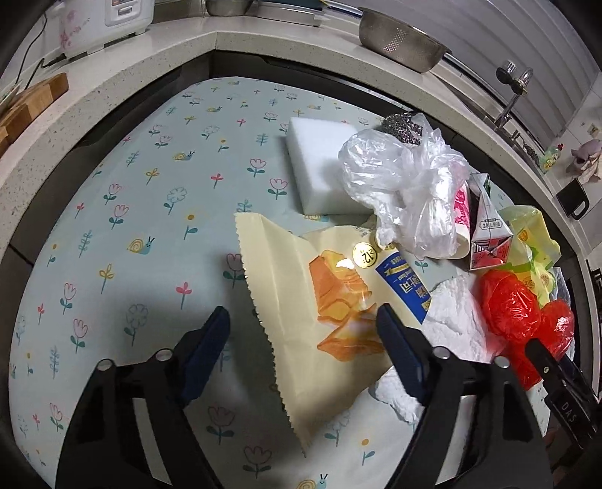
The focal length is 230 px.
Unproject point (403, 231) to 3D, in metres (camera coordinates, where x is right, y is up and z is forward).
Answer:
(0.064, 0.008, 0.136)

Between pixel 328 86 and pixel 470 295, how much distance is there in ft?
1.233

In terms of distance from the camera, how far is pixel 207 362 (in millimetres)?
79

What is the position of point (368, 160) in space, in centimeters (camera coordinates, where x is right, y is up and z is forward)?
(4.3, 5.5, 13.9)

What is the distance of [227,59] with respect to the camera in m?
0.305

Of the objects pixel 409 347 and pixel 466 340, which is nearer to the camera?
pixel 409 347

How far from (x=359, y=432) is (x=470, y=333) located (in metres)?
0.131

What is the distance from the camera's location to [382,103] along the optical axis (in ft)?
1.115

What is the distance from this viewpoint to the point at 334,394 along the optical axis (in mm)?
87

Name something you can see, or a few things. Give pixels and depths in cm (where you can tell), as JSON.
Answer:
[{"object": "paper towel", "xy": [456, 320], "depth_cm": 15.7}, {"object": "red bag", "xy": [519, 312]}, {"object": "clear bag", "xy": [406, 188]}, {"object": "cream wrapper", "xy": [297, 300], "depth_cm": 9.3}, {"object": "floral cloth", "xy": [131, 210], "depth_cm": 14.4}]

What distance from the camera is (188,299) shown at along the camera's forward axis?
0.125m

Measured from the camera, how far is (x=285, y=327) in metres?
0.087

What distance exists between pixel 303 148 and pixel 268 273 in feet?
0.388

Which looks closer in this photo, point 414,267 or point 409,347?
point 409,347

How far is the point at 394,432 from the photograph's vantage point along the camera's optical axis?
10.5cm

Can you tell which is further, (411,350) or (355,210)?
(355,210)

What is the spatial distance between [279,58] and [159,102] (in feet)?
0.695

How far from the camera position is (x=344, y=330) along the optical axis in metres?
0.102
